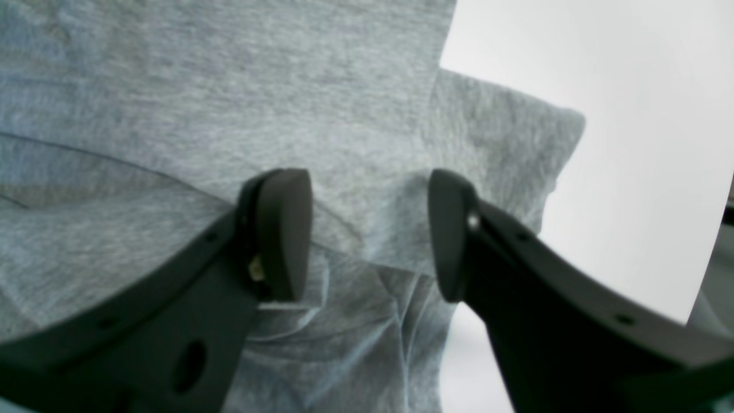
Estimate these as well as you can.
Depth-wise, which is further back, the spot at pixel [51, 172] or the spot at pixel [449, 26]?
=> the spot at pixel [449, 26]
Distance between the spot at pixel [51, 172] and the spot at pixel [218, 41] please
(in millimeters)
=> 90 mm
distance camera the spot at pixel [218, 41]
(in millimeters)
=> 147 mm
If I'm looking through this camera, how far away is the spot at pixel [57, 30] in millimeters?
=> 138 mm
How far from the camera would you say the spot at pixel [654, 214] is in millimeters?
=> 202 mm
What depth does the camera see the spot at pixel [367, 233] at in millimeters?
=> 140 mm
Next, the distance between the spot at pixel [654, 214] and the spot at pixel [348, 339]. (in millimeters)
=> 210 mm
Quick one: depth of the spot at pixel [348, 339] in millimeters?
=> 145 mm
